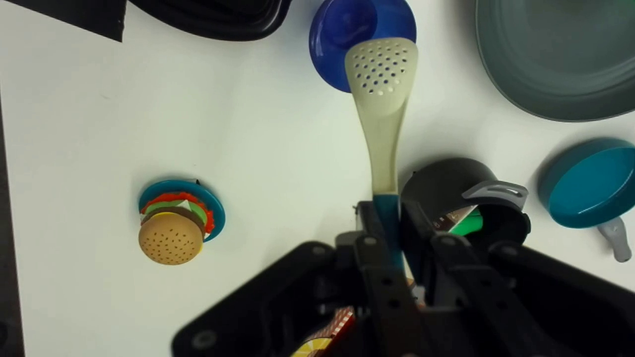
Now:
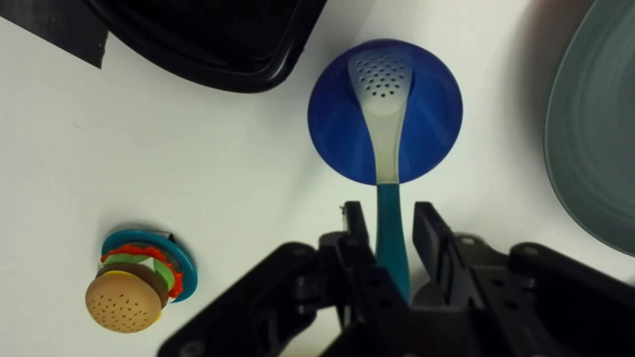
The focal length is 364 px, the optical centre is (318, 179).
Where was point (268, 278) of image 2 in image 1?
on the gripper
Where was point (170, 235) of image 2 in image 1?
[197, 180]
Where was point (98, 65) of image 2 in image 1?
[119, 39]
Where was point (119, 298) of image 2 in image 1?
[170, 232]
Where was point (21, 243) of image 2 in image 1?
[64, 215]
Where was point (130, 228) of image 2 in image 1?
[162, 180]
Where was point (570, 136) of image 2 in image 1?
[497, 37]
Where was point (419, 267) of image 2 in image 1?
[403, 167]
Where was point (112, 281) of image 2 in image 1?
[162, 220]
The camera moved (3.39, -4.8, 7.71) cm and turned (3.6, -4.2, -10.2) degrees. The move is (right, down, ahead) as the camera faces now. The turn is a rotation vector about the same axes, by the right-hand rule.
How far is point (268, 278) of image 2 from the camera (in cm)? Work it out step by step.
In image 1: it moves with the camera, so can't triangulate
Depth by eye ≈ 10.6 cm
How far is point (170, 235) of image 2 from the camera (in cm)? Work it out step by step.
In image 1: (197, 180)
Lens distortion: small
With the camera's turn undone = (197, 180) rotated by (-3.6, 4.2, 10.2) degrees = (225, 184)
Shift in x = 225 - 170 = 55 px
Pixels from centre = 225 - 318 = -93 px
Depth = (focal length * move right - pixels from centre * move ahead) / shift = (364 * 3.39 - (-93) * 7.71) / 55 = (1233.96 - (-717.03)) / 55 = 1950.99 / 55 = 35.5 cm
